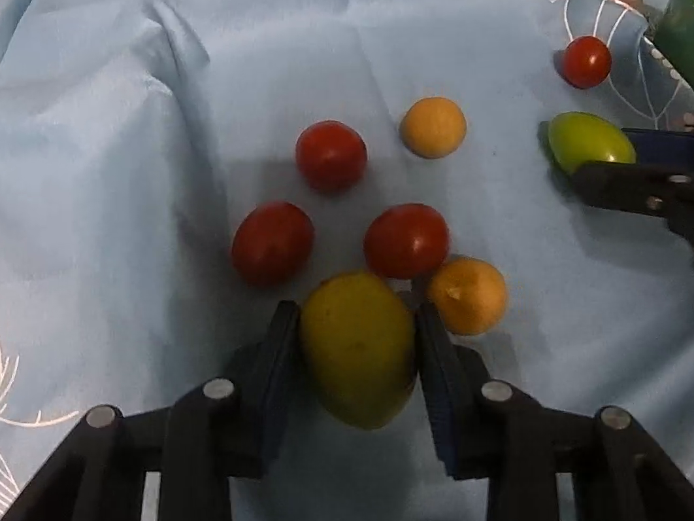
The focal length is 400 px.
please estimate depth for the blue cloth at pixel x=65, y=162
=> Depth: 13.5 cm.
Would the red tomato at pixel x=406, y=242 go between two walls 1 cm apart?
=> No.
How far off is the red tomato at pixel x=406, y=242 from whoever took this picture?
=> 12.7 cm, roughly.
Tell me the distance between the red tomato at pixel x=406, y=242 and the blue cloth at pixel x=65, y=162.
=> About 14.3 cm.
